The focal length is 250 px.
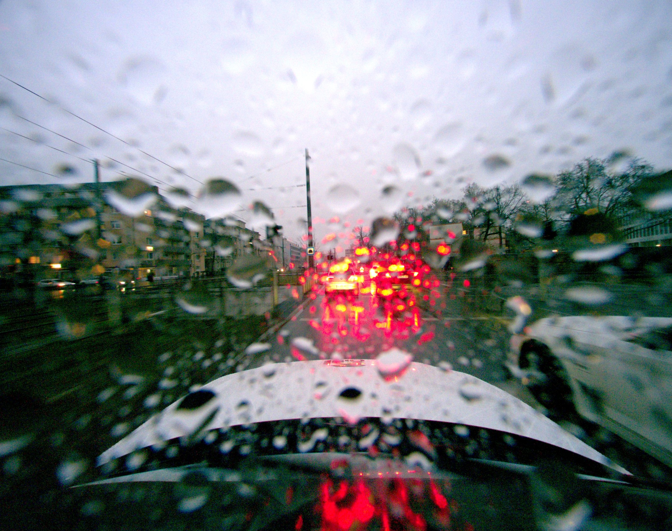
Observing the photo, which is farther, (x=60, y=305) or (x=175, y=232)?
(x=175, y=232)

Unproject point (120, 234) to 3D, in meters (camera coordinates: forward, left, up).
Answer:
(44.81, 39.33, 5.15)

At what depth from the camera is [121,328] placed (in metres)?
6.46

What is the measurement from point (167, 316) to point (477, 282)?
3314 cm

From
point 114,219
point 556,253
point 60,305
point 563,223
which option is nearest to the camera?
point 60,305

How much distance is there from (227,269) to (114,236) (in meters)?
29.3

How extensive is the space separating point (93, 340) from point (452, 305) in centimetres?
1011

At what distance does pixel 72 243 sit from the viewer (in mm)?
45405

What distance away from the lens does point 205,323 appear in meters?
6.42

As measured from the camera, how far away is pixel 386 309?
450 inches

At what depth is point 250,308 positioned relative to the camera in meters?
7.21

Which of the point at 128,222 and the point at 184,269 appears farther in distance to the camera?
the point at 184,269

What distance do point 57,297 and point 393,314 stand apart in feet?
60.8

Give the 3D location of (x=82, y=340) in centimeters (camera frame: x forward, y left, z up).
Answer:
(537, 552, -161)

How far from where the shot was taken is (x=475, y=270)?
3192 centimetres

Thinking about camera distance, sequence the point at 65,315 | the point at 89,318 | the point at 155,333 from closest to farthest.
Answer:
the point at 155,333
the point at 89,318
the point at 65,315

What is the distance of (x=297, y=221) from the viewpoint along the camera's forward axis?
17789 mm

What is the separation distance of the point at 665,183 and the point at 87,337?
4714 centimetres

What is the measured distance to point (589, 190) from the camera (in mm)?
43919

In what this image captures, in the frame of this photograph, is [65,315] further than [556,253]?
No

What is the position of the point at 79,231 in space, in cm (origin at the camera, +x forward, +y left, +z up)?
(4350, 4523, 563)

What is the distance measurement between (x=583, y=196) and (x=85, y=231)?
8843 cm

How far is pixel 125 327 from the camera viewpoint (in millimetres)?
6536
